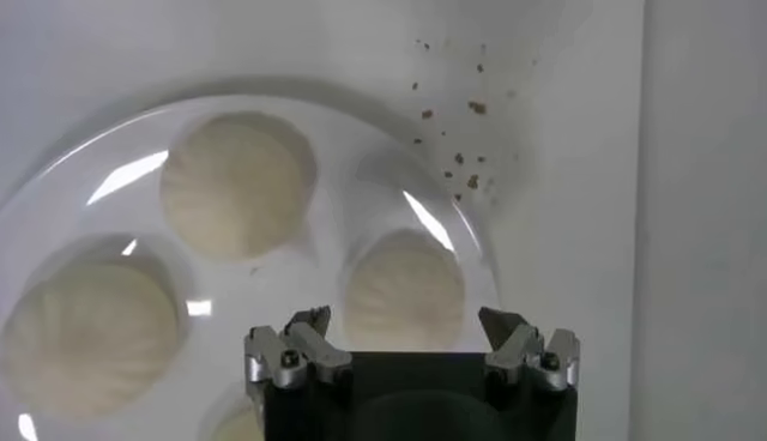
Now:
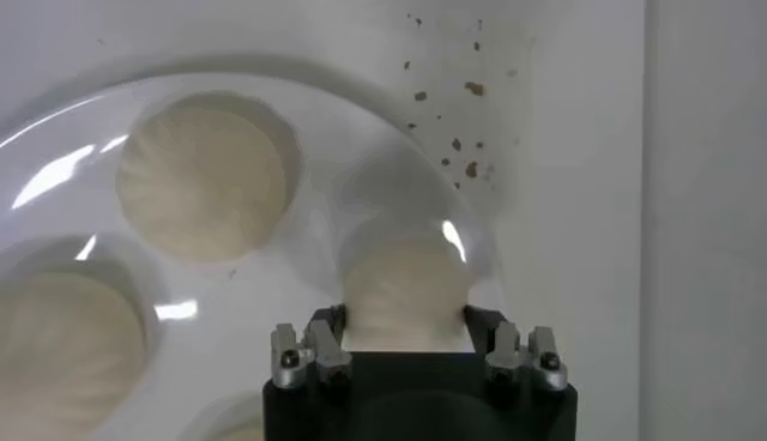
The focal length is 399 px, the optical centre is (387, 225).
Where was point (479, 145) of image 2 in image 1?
[481, 159]
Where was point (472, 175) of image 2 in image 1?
[473, 187]
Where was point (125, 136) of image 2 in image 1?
[167, 149]
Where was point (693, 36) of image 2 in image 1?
[691, 57]
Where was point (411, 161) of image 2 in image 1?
[416, 173]
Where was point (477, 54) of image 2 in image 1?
[480, 75]
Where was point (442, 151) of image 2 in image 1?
[446, 165]
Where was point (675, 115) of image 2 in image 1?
[672, 132]
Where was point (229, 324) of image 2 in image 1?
[250, 315]
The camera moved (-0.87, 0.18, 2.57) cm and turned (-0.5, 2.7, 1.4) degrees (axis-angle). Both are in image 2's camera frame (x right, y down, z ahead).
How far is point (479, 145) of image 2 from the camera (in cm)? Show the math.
In image 1: (481, 159)
Lens distortion: small
With the camera's turn undone = (481, 159) rotated by (0.5, -2.7, -1.4) degrees = (460, 154)
Shift in x = 460 − 479 = -19 px
Pixels from centre = 460 − 387 = 73 px
Depth = (focal length × move right − pixels from centre × move ahead) ÷ shift = (399 × (-0.87) − 73 × 2.57) ÷ (-19) = (-347.13 − 187.61) ÷ (-19) = -534.74 ÷ (-19) = 28.1 cm
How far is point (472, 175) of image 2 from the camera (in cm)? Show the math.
In image 1: (473, 187)
Lens distortion: small
With the camera's turn undone = (473, 187) rotated by (0.5, -2.7, -1.4) degrees = (453, 182)
Shift in x = 453 − 472 = -19 px
Pixels from centre = 453 − 387 = 66 px
Depth = (focal length × move right − pixels from centre × move ahead) ÷ shift = (399 × (-0.87) − 66 × 2.57) ÷ (-19) = (-347.13 − 169.62) ÷ (-19) = -516.75 ÷ (-19) = 27.2 cm
